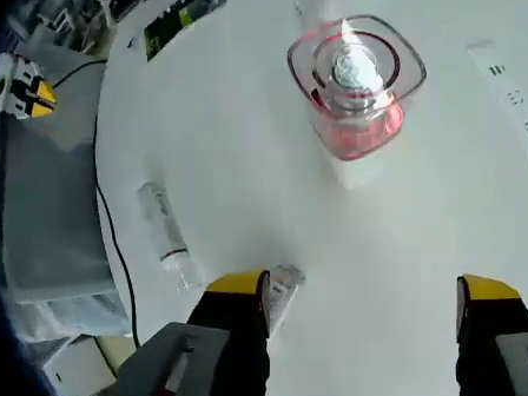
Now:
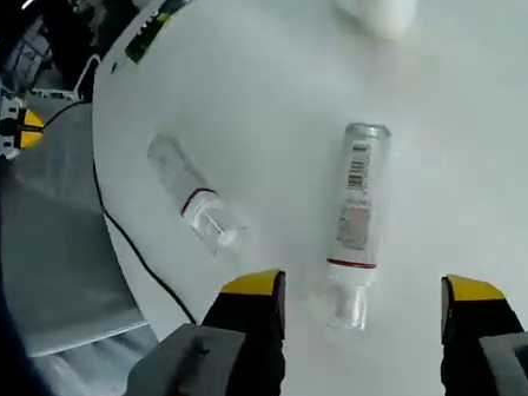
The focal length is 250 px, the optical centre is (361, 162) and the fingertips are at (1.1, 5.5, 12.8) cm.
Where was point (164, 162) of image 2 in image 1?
[149, 214]
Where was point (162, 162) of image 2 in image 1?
[147, 213]
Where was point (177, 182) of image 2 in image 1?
[158, 235]
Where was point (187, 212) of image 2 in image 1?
[164, 261]
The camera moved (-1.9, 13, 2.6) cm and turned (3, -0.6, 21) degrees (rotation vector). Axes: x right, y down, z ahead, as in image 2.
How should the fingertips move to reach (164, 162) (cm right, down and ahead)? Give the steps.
Match in image 1: (149, 214)
Lens distortion: too large to triangulate
Depth by eye ~ 15.1 cm
Right of the camera ~ -15.4 cm
Down from the camera ~ -0.1 cm
Offset = (right, down, depth) - fingertips = (-15.4, -0.1, 15.1) - (1.1, 5.5, 12.8) = (-16.5, -5.6, 2.3) cm
Would closing now pinch that exact spot? no
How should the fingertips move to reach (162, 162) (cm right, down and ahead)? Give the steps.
Match in image 1: (147, 213)
Lens distortion: too large to triangulate
Depth by eye ~ 15.1 cm
Right of the camera ~ -15.7 cm
Down from the camera ~ -0.1 cm
Offset = (right, down, depth) - fingertips = (-15.7, -0.1, 15.1) - (1.1, 5.5, 12.8) = (-16.8, -5.6, 2.3) cm
Would closing now pinch that exact spot? no
